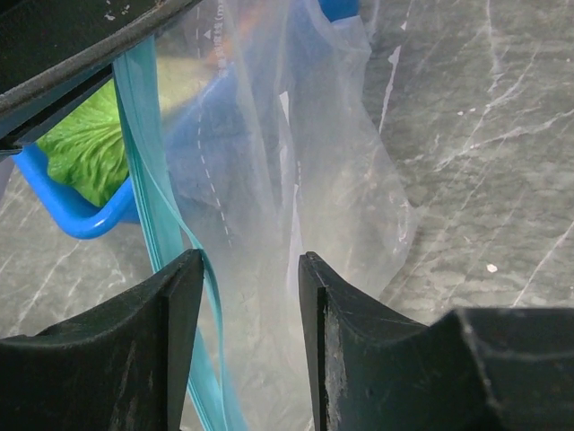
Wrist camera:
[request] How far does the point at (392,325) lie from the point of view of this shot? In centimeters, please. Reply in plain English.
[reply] The point at (392,325) has a depth from the camera of 7.7 centimeters.
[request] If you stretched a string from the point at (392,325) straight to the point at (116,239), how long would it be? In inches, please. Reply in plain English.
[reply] Between the point at (392,325) and the point at (116,239), the distance is 17.4 inches.
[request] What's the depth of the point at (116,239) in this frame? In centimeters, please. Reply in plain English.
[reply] The depth of the point at (116,239) is 45.6 centimeters.
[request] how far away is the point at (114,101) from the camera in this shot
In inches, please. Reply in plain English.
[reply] From where the picture was taken, the point at (114,101) is about 12.5 inches away.
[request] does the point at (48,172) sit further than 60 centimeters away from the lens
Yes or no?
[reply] No
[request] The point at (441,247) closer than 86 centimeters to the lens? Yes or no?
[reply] Yes
